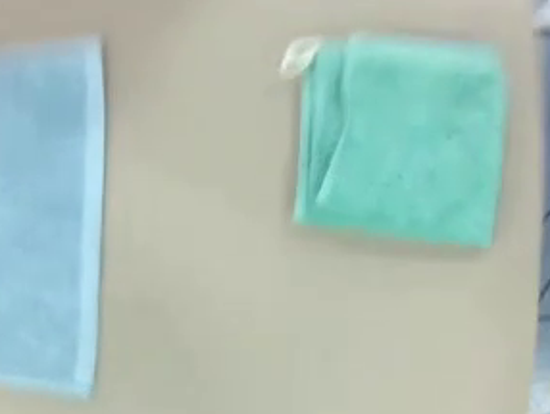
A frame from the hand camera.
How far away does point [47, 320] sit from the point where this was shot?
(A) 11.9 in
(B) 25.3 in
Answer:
(B) 25.3 in
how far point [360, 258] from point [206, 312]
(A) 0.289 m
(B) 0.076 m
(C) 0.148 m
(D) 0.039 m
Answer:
(C) 0.148 m
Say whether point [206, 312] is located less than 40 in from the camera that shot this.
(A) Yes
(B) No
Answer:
(A) Yes
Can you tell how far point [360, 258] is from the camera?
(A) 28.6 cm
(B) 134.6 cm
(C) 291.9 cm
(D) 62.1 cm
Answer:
(D) 62.1 cm
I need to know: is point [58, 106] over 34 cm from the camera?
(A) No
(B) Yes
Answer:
(B) Yes
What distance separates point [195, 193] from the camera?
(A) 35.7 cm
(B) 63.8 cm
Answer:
(B) 63.8 cm
